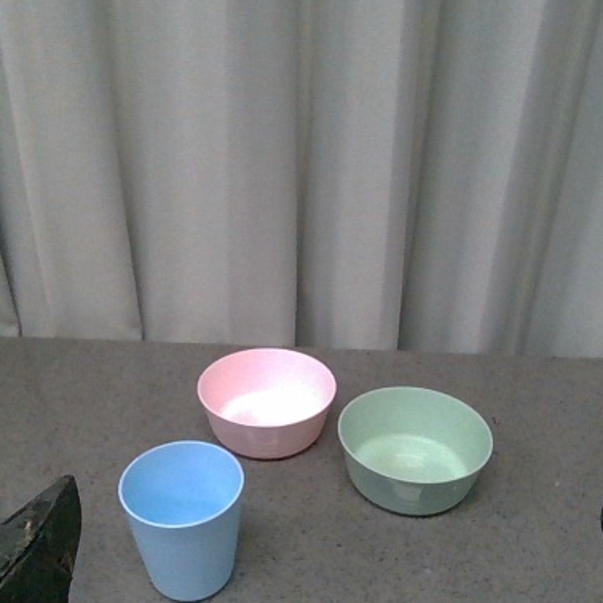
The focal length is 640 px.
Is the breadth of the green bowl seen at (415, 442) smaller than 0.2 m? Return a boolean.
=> True
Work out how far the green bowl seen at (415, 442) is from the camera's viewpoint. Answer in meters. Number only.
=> 0.549
